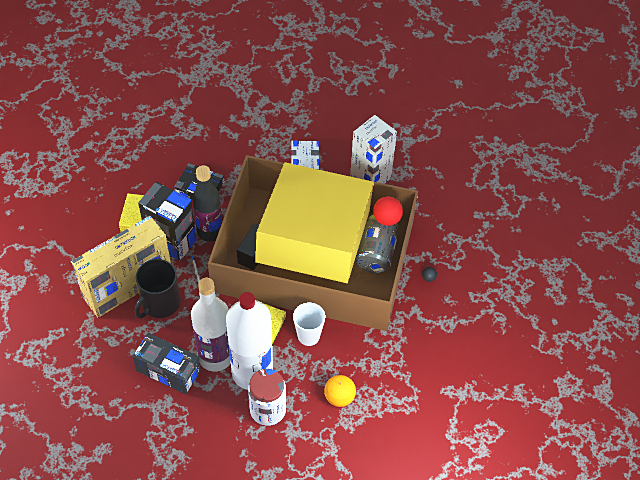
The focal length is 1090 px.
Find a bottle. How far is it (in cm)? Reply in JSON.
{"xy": [210, 328], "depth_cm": 215.1}
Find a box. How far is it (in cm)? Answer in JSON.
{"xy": [373, 151], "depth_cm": 242.9}
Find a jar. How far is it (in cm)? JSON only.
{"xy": [376, 246], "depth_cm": 239.1}
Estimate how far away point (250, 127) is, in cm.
267.0
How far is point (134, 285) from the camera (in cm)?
237.4
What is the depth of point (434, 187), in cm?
258.2
